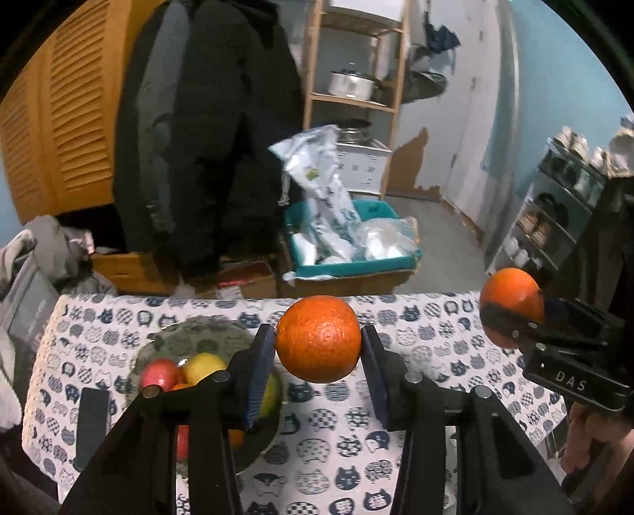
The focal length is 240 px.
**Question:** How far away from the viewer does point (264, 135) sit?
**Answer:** 49.8cm.

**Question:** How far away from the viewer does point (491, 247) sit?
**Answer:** 130.8cm.

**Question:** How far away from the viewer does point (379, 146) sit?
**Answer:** 75.5cm.

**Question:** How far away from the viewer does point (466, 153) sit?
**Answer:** 145.6cm.

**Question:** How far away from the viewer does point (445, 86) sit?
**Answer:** 58.0cm.

